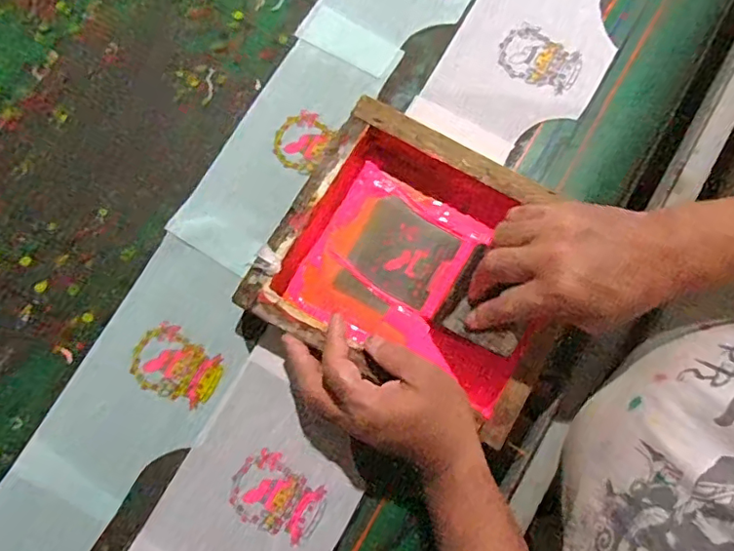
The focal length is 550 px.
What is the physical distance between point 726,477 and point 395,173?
1.225ft

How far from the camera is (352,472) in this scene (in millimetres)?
485

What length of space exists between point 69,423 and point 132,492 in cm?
8.3

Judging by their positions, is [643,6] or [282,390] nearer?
[282,390]

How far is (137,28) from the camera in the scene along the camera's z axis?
60.0 cm

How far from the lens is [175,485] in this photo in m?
0.50

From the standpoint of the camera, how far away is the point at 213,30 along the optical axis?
0.59 meters

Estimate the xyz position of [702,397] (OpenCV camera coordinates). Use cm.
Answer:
(21.8, 7.9, 33.2)

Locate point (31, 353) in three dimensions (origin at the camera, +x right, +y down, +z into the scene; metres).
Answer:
(-0.306, 0.073, 0.532)

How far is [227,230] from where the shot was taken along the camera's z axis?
1.759 feet

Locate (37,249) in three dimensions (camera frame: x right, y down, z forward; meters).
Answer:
(-0.314, -0.024, 0.559)

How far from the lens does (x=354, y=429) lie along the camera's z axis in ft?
1.39

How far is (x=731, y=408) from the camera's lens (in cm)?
30.8

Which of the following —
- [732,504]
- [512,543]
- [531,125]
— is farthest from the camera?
[531,125]

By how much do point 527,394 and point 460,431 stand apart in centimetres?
7.6

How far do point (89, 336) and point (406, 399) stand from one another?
314mm

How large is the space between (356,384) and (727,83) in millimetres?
490

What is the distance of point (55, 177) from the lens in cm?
57.5

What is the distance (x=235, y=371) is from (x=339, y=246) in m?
0.15

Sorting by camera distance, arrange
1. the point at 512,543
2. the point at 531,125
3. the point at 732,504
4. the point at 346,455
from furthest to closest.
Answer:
the point at 531,125, the point at 346,455, the point at 512,543, the point at 732,504

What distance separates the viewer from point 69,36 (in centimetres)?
60.5

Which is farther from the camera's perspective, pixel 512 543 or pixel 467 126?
pixel 467 126
